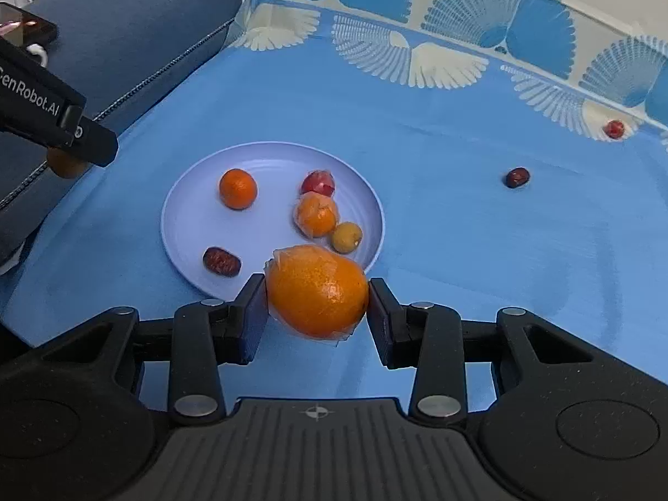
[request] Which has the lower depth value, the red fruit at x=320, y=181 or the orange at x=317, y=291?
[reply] orange
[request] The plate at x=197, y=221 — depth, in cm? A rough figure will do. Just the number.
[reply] 37
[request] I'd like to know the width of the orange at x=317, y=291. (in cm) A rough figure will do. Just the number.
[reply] 4
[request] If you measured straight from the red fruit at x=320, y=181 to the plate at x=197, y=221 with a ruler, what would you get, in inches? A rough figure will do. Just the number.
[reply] 5
